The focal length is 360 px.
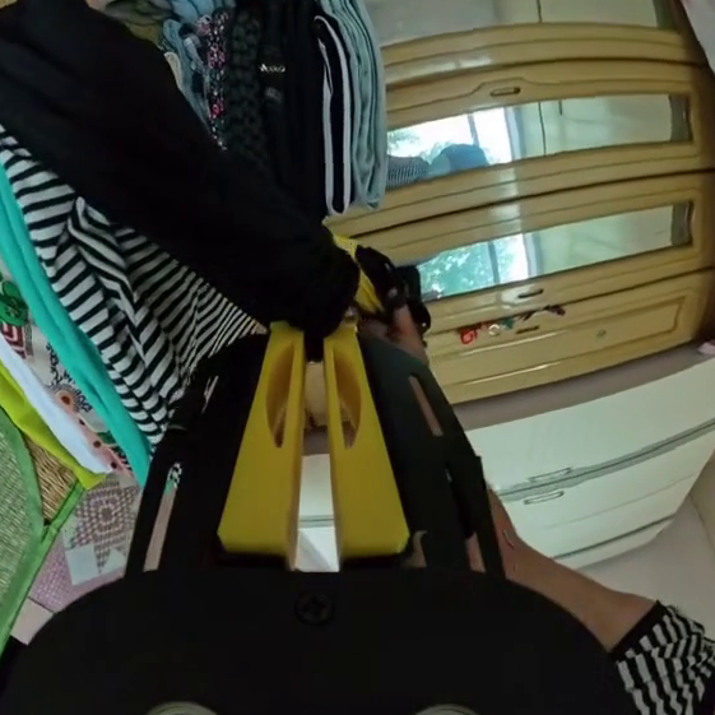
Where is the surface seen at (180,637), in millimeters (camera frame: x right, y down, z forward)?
(-26, 44, 41)

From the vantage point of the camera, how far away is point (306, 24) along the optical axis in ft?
1.12

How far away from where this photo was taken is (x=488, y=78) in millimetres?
653

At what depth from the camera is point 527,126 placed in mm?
739

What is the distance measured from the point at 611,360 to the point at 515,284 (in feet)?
2.17

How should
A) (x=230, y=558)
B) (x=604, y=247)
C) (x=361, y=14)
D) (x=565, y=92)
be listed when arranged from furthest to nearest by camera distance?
(x=604, y=247), (x=565, y=92), (x=361, y=14), (x=230, y=558)

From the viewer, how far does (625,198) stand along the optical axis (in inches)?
34.19

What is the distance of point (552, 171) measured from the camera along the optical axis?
820 millimetres

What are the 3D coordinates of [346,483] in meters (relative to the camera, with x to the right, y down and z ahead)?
(-0.002, 0.027, 0.075)

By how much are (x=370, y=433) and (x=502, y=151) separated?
943 millimetres

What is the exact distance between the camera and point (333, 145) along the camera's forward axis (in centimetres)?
43.0

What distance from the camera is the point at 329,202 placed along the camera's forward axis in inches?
18.43

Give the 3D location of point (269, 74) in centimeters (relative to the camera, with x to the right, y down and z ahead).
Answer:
(-10.4, -35.9, 36.0)

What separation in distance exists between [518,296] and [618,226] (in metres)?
0.42

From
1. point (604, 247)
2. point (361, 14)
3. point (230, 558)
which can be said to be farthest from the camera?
point (604, 247)

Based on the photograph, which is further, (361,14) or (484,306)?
(484,306)

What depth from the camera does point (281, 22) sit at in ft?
1.09

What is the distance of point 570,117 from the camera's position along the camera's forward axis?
28.50 inches

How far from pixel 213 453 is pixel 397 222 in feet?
2.80

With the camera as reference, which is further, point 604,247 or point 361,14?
point 604,247

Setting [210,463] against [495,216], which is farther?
[495,216]

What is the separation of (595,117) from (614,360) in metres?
0.96
